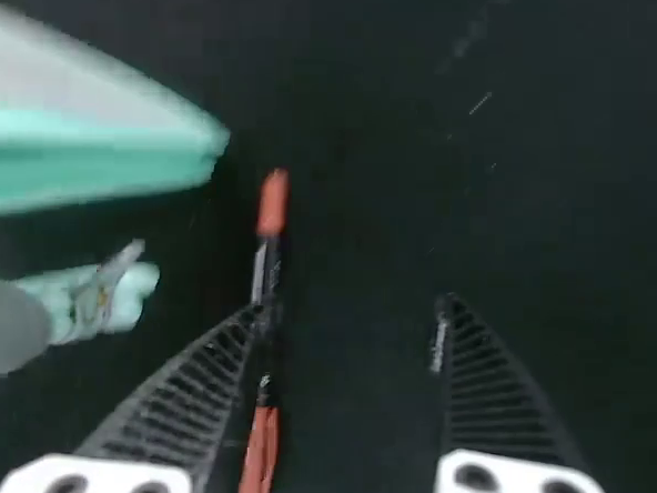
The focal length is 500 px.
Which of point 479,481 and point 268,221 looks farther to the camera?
point 268,221

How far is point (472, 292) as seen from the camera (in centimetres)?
21.8

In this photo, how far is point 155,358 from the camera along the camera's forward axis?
0.206m

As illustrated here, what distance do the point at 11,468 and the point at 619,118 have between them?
0.980 feet

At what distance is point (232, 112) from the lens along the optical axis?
220 mm

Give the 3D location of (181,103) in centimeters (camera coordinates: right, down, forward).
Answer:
(-6.4, -6.2, 21.9)

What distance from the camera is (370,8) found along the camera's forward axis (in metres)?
0.232

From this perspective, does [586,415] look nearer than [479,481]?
No

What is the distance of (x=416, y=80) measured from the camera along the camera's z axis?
229mm

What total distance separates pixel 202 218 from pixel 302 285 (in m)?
0.051

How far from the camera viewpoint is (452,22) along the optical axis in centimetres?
23.4

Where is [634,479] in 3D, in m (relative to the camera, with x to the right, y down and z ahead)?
(0.127, 0.097, 0.212)

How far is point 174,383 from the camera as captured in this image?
9.9 cm

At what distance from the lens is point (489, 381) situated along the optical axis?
0.325ft

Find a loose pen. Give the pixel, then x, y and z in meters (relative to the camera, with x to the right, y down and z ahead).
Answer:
[270,202], at (-0.024, -0.018, 0.210)

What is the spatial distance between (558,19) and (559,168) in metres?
0.072

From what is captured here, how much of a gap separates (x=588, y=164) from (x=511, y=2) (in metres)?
0.083

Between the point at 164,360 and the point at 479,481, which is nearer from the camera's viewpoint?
the point at 479,481
